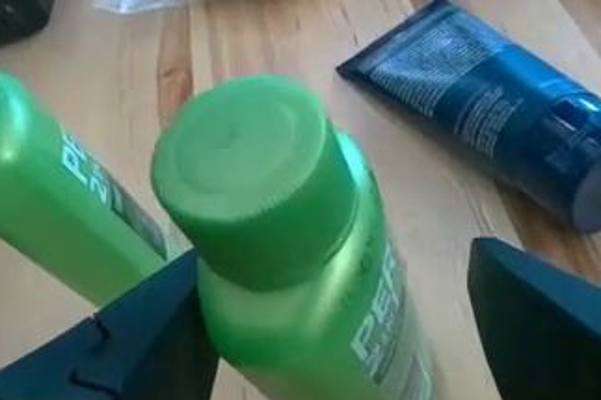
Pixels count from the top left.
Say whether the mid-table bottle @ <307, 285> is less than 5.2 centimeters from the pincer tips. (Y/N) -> Y
